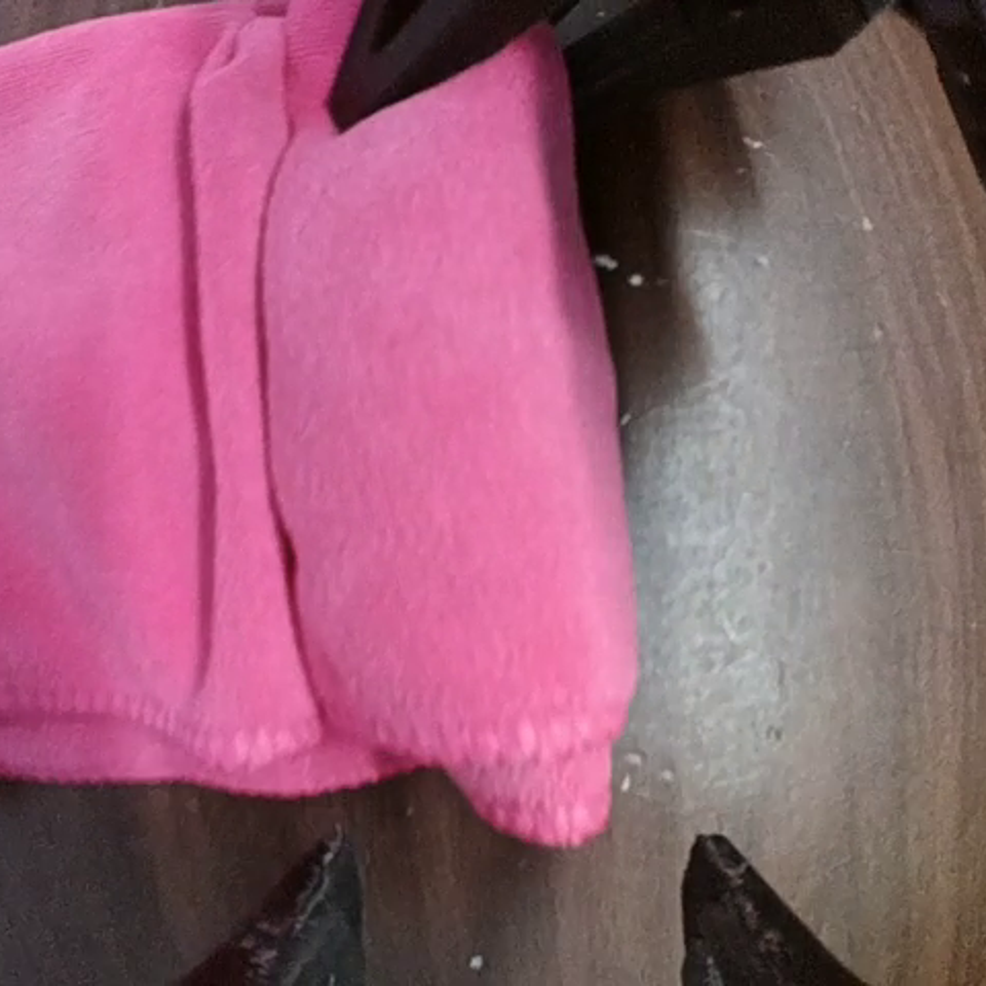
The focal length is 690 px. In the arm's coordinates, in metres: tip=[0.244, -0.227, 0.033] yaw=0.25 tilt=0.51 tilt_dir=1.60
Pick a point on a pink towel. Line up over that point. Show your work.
Pink towel: at (231, 457)
Where the gripper would land: (503, 806)
Offset right in the image ≈ -0.043 m
Offset up in the image ≈ 0.062 m
Image right, in the arm's axes = (cos(yaw), sin(yaw)) = (cos(0.25), sin(0.25)) = (0.969, 0.247)
Image up, in the arm's axes = (-sin(yaw), cos(yaw)) = (-0.247, 0.969)
Move = offset right × image right + offset up × image up = -0.043 × (0.969, 0.247) + 0.062 × (-0.247, 0.969) = (-0.057, 0.049) m
Goal = tip + move = (0.244, -0.227) + (-0.057, 0.049) = (0.187, -0.178) m
Length of the move = √((-0.057)² + 0.049²) = 0.075 m
Lined up before the move (within 0.02 m)? 0.075 ≥ 0.02, so no
